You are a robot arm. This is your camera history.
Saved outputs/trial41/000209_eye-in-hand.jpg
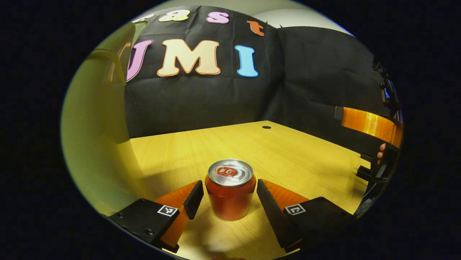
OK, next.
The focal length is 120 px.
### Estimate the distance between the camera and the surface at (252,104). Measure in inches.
29.1

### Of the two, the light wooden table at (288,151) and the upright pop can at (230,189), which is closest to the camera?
upright pop can

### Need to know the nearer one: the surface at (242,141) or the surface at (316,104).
surface at (242,141)

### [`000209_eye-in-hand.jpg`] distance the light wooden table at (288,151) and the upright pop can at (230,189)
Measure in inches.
13.3

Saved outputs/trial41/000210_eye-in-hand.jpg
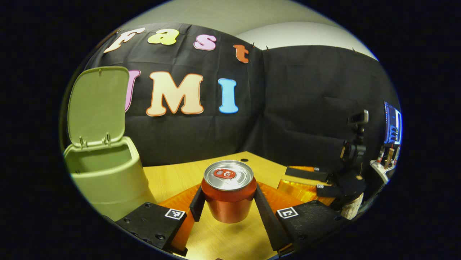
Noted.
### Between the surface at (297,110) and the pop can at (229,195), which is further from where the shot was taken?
surface at (297,110)

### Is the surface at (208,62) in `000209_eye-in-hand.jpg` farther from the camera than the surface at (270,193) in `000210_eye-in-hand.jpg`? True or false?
true

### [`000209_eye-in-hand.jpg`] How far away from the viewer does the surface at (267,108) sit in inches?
31.4

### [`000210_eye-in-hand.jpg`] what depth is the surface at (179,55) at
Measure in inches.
20.1

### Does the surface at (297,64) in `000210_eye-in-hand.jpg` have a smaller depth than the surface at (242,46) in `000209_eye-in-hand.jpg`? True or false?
false

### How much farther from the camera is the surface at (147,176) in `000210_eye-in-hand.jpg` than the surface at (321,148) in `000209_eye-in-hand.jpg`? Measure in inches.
3.2

